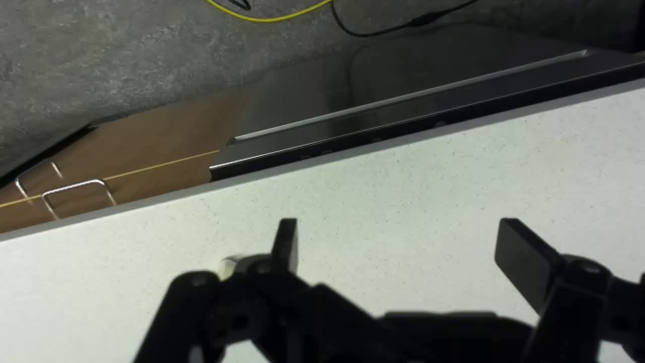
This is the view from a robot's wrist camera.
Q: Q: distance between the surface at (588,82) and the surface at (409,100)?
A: My estimate is 0.219m.
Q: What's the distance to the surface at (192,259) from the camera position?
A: 0.501m or so.
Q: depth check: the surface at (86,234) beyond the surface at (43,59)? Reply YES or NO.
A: NO.
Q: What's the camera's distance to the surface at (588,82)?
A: Roughly 0.455m from the viewpoint.
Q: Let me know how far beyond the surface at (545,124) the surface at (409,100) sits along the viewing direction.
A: Roughly 0.125m farther from the camera.
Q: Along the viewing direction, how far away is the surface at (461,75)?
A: Close to 0.586m.
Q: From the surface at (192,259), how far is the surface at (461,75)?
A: Best guess: 0.488m.
